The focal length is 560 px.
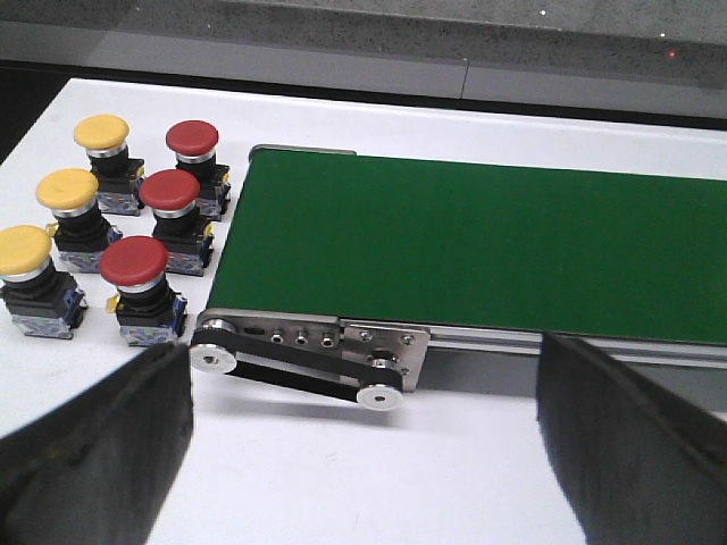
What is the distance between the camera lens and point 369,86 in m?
0.580

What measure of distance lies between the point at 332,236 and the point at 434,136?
23.8 cm

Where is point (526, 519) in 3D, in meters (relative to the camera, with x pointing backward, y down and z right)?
(-0.312, 0.151, 0.090)

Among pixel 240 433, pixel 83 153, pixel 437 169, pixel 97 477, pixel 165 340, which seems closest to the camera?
pixel 97 477

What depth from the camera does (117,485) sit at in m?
0.080

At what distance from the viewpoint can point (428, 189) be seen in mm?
395

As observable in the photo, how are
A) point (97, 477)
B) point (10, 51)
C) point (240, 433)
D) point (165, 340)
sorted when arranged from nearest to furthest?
point (97, 477) < point (240, 433) < point (165, 340) < point (10, 51)

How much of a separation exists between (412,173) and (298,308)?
0.478 feet

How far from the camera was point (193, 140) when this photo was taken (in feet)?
1.342

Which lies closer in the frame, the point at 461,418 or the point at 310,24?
the point at 461,418

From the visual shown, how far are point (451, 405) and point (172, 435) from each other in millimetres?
282

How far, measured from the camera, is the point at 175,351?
0.102 metres

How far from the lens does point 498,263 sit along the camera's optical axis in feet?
1.145

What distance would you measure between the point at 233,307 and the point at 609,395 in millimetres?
253

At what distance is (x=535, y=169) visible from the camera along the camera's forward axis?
0.414 metres

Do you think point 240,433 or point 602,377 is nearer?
point 602,377

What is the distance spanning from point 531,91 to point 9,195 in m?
0.491

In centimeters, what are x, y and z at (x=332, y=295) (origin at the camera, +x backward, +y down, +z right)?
(-32.4, 2.8, -1.9)

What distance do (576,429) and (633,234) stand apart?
1.023ft

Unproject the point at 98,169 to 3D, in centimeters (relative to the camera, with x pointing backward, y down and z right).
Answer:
(-42.4, -5.9, -20.1)

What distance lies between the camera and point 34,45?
0.575 meters

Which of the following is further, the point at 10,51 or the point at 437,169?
the point at 10,51

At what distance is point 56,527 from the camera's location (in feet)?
0.216
